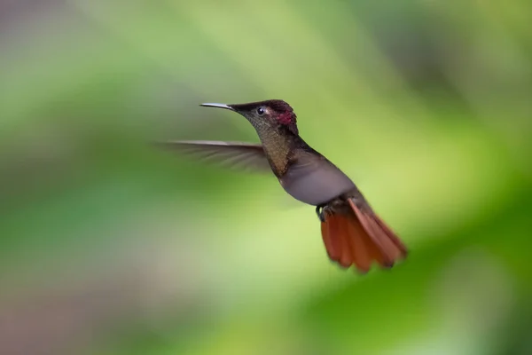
sensor-to-hovering bird in flight distance = 35.2cm.
pixel (222, 155) range from camera = 43.8cm.
straight-line distance the hovering bird in flight seen at (307, 183) to pixel (277, 128) = 2.4cm.
sensor-to-pixel (293, 161) distance = 36.4cm.
pixel (277, 128) camera depth = 36.4cm.
depth at pixel (274, 136) = 36.6cm.
real distance pixel (293, 161) to pixel (222, 155) = 7.9cm.
